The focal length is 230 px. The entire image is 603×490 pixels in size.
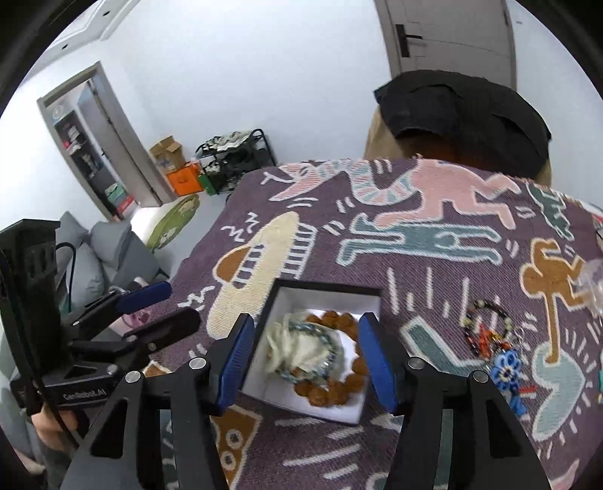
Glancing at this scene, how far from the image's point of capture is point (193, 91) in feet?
4.702

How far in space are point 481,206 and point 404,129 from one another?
0.253 meters

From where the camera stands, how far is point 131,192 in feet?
8.067

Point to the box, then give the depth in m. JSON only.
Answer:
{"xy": [350, 407], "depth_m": 0.170}

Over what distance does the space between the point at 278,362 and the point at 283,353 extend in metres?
0.010

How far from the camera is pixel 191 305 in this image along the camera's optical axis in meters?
0.306

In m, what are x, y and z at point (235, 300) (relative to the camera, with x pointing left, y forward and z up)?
(0.092, 0.294, -0.054)

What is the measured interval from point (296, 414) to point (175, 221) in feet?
7.592

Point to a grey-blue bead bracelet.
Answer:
(324, 352)

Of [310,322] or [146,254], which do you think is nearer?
[310,322]

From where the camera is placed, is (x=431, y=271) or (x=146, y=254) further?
(x=146, y=254)

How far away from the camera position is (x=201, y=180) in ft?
6.708

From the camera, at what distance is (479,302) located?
0.198 metres

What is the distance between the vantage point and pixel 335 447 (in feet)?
0.516

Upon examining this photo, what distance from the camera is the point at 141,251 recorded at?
1.261 meters

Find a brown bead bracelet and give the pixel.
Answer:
(335, 388)

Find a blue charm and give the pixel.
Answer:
(507,368)

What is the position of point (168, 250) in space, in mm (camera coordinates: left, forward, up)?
(1188, 1766, 81)

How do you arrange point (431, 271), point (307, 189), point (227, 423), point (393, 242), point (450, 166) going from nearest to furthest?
point (227, 423) → point (431, 271) → point (393, 242) → point (450, 166) → point (307, 189)

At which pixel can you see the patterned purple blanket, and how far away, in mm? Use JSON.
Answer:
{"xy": [433, 234], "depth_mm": 276}

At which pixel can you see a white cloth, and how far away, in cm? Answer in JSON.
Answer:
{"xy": [298, 349], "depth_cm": 20.4}

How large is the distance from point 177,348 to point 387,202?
0.373 m

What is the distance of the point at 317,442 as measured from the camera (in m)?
0.164
